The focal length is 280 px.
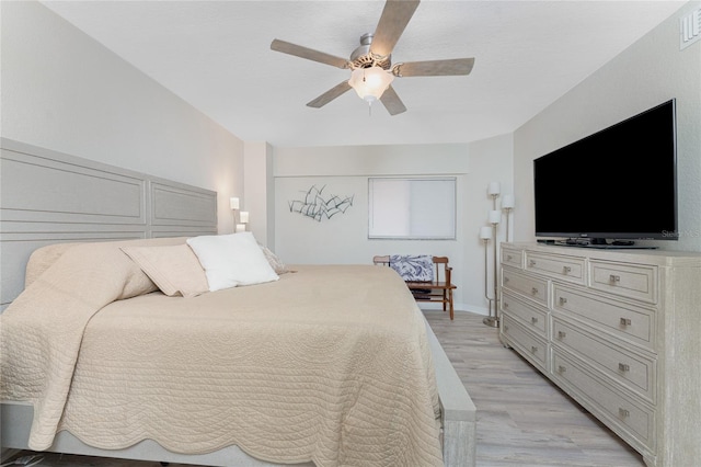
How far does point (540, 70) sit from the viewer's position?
220 cm

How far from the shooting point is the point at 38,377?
1.07 meters

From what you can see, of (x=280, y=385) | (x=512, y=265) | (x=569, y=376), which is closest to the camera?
(x=280, y=385)

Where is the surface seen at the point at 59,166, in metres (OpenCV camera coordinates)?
(-1.60, -0.37, 1.53)

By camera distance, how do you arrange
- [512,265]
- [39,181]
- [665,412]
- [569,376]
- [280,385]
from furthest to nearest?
[512,265], [569,376], [39,181], [665,412], [280,385]

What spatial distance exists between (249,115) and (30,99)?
174 centimetres

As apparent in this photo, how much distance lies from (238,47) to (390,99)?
3.60 ft

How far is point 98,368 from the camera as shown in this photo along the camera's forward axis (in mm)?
1051

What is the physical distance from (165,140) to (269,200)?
5.57ft

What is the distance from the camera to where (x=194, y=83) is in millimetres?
2336

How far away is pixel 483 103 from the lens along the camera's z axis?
9.04 ft

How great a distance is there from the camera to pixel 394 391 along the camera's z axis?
0.91 meters

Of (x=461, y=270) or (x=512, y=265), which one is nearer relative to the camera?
(x=512, y=265)

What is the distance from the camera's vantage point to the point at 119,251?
4.62 ft

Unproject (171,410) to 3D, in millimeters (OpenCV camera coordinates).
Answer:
(-660, 651, 1027)

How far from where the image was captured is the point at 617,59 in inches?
78.3

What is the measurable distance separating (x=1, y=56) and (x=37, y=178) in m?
0.58

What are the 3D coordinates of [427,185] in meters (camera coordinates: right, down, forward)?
(1.12, -0.69, 4.03)

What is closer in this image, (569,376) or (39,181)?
(39,181)

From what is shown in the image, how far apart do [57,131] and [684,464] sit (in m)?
3.49

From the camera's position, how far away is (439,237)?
4000 mm

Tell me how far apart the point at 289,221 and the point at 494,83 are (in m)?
3.03

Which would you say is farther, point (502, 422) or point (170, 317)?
point (502, 422)
